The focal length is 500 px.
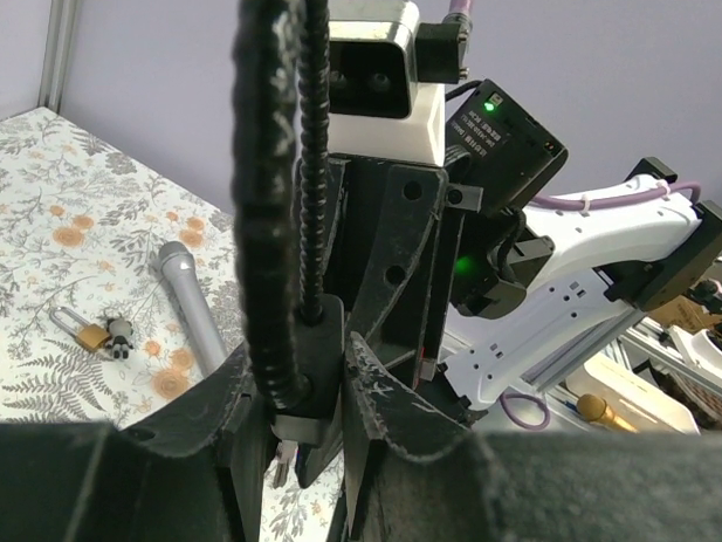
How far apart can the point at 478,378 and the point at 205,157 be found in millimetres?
588

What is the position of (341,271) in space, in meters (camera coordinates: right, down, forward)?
(-0.009, 0.000, 0.208)

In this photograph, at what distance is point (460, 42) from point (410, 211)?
0.064 metres

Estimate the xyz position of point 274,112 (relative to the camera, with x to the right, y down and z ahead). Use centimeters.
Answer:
(-1.0, -1.8, 5.8)

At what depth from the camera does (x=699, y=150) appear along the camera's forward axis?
2.398 feet

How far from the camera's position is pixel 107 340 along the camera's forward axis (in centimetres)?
56.3

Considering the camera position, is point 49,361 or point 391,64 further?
point 49,361

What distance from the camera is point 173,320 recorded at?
0.644 metres

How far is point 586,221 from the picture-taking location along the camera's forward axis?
0.401 m

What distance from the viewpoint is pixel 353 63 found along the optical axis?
0.193 m

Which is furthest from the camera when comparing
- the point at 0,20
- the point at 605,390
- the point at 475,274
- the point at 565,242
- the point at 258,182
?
the point at 605,390

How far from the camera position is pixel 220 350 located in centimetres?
61.3

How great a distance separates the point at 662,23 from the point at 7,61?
91.5 centimetres

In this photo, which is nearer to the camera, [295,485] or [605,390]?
[295,485]

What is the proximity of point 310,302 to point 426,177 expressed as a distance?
89 millimetres

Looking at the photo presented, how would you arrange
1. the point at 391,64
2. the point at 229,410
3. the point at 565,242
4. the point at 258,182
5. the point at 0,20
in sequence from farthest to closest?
the point at 0,20 → the point at 565,242 → the point at 391,64 → the point at 229,410 → the point at 258,182

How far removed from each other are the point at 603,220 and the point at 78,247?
62.0 cm

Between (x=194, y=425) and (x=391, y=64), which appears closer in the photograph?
(x=194, y=425)

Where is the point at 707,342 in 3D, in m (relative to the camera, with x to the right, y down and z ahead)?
(0.882, 0.183, 1.370)

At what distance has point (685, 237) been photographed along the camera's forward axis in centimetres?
45.2

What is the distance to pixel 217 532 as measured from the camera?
6.6 cm

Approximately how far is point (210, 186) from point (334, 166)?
2.457 feet

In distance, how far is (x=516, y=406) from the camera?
2.869 feet
